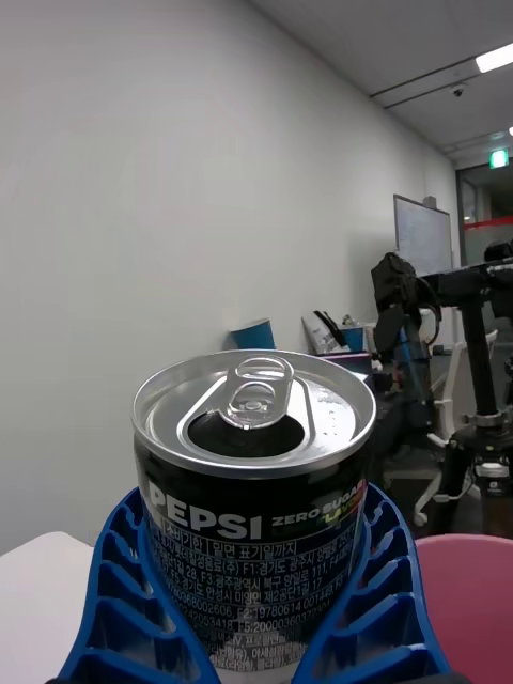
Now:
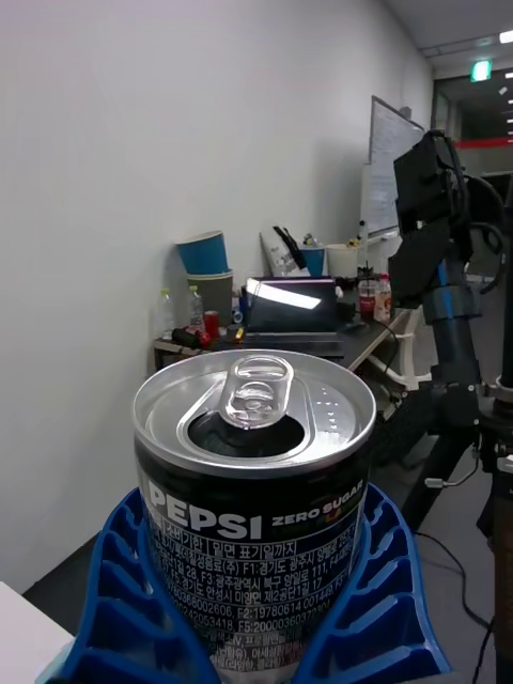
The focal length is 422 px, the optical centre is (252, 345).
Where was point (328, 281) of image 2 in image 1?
[364, 355]
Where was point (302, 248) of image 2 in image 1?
[342, 328]
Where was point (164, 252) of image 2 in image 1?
[220, 338]
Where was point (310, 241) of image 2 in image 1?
[348, 321]
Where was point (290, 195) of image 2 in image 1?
[327, 282]
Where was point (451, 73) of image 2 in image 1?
[471, 163]
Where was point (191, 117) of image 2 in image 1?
[239, 229]
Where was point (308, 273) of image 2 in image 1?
[348, 349]
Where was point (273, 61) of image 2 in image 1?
[304, 178]
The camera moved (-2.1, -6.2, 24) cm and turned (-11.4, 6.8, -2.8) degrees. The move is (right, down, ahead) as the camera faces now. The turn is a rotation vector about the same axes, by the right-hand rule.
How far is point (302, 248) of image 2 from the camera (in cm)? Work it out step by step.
In image 1: (342, 328)
Lens distortion: small
With the camera's turn undone = (342, 328) rotated by (11.4, -6.8, 2.8) degrees = (295, 246)
Disparity in x = 295 − 302 = -7 px, too small to triangulate
Depth ≈ 247.7 cm
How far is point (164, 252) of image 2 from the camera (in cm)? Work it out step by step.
In image 1: (220, 338)
Lens distortion: small
With the camera's turn undone = (220, 338) rotated by (11.4, -6.8, 2.8) degrees = (170, 249)
Disparity in x = 170 − 164 = 6 px, too small to triangulate
Depth ≈ 168.1 cm
